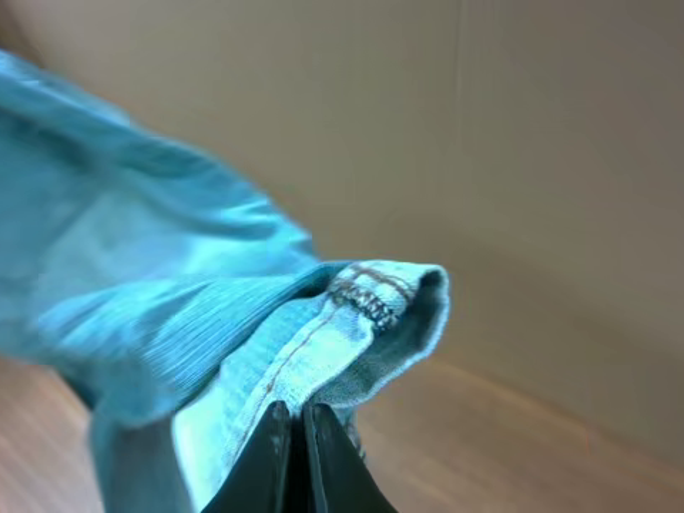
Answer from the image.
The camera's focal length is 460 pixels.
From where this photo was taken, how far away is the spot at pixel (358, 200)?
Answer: 0.555 metres
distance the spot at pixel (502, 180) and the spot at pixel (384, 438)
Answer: 0.354 metres
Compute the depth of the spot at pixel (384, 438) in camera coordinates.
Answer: 0.590 metres
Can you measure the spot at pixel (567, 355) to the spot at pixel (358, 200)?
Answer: 0.287 metres
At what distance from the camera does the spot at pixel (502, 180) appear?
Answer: 0.422 metres
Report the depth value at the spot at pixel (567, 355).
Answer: 0.519 metres
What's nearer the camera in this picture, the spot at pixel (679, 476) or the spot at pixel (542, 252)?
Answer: The spot at pixel (542, 252)
